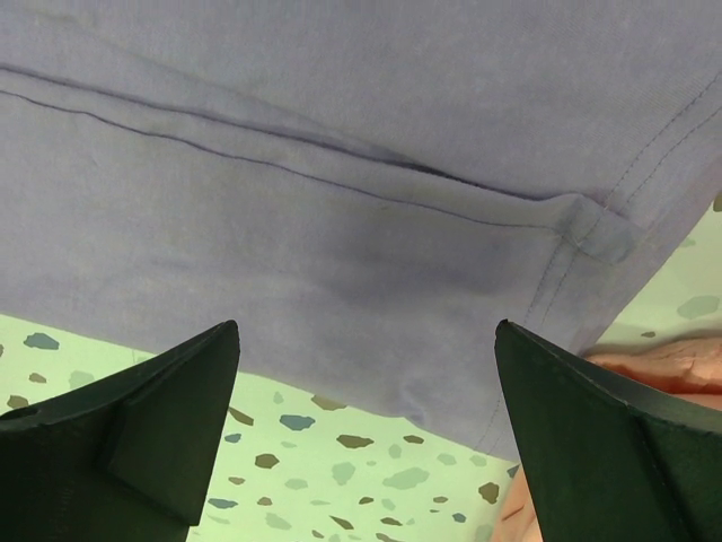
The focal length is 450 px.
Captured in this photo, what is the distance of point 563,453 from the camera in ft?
0.32

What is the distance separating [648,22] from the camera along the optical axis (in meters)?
0.12

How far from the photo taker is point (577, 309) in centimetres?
17.6

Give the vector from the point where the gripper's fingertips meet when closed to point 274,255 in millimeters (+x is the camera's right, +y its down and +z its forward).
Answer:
(-37, -27, 29)

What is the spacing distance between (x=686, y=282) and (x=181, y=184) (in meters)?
0.19

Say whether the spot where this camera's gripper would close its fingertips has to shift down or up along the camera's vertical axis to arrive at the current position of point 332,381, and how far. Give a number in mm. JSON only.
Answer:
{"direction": "down", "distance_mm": 31}

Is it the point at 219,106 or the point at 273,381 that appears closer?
the point at 219,106

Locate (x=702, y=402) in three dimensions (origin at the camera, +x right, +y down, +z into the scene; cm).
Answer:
(12.2, 4.6, 16.1)

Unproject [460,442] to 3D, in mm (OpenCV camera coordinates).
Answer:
(46, 83, 225)

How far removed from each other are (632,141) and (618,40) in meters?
0.03

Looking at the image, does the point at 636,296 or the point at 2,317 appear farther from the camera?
the point at 2,317

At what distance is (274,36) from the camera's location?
0.446 feet

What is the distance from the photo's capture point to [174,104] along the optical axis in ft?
0.49

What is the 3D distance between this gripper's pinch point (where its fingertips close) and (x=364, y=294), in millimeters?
35

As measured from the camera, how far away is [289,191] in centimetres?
16.3

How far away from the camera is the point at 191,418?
0.11m

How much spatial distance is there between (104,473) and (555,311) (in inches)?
6.25

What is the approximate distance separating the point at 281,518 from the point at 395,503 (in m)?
0.08

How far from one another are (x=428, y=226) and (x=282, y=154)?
5.8cm

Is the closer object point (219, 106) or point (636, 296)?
point (219, 106)

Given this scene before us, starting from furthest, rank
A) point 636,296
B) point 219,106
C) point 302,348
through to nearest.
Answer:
point 302,348, point 636,296, point 219,106

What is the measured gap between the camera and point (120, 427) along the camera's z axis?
7.9cm

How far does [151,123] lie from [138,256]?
0.193ft

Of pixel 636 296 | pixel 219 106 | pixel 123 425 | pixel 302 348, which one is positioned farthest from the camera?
pixel 302 348

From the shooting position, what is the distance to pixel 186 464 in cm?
10.6

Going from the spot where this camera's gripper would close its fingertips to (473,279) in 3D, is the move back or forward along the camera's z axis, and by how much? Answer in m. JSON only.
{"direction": "forward", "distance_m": 0.024}

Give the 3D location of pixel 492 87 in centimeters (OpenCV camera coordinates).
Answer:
(3.8, -5.9, 13.7)
